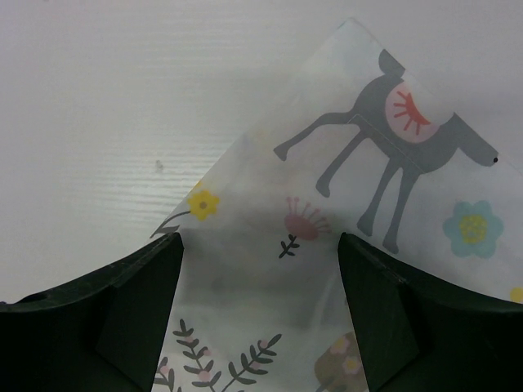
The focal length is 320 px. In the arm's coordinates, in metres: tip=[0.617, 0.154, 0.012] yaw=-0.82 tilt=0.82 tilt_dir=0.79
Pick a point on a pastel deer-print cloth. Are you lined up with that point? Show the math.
Pastel deer-print cloth: pixel (356, 151)
Spot straight below the gripper: (258, 239)
Error right in the picture ≈ 0.045 m
Error up in the picture ≈ 0.040 m
Picture right, in the arm's axes = (cos(yaw), sin(yaw)) = (cos(-0.82), sin(-0.82)) = (0.682, -0.731)
Picture up, in the arm's axes = (-sin(yaw), cos(yaw)) = (0.731, 0.682)
Move = error right × picture right + error up × picture up = 0.045 × (0.682, -0.731) + 0.040 × (0.731, 0.682) = (0.060, -0.006) m
Goal = tip + move = (0.617, 0.154) + (0.060, -0.006) = (0.677, 0.148) m
Distance to move = √(0.060² + (-0.006)²) = 0.060 m
Lined up (within 0.02 m)? 0.060 ≥ 0.02, so no
